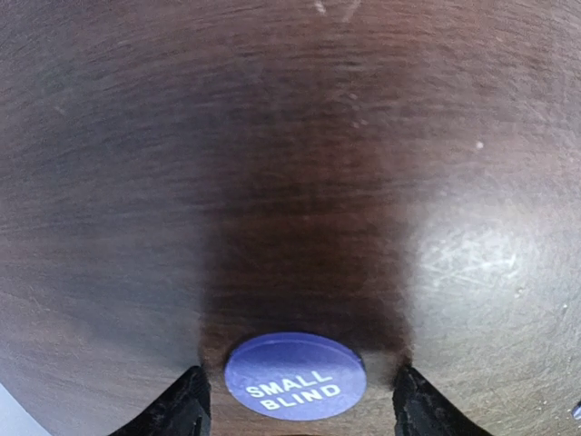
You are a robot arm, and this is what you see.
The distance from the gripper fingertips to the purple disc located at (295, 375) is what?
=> 8 millimetres
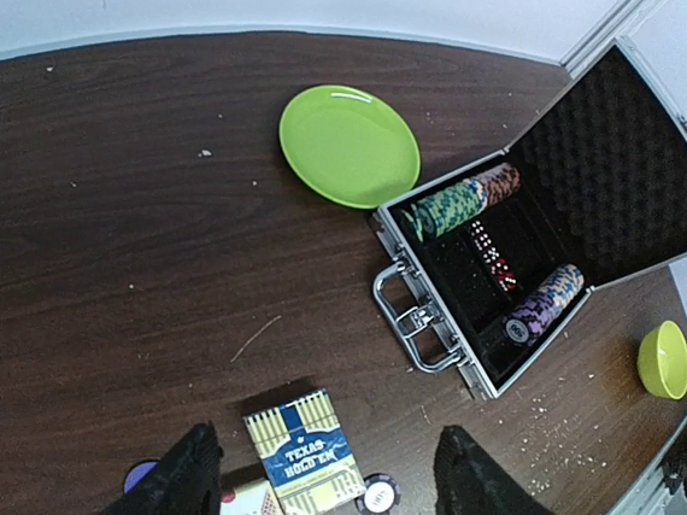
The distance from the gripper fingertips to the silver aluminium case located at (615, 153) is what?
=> 392 millimetres
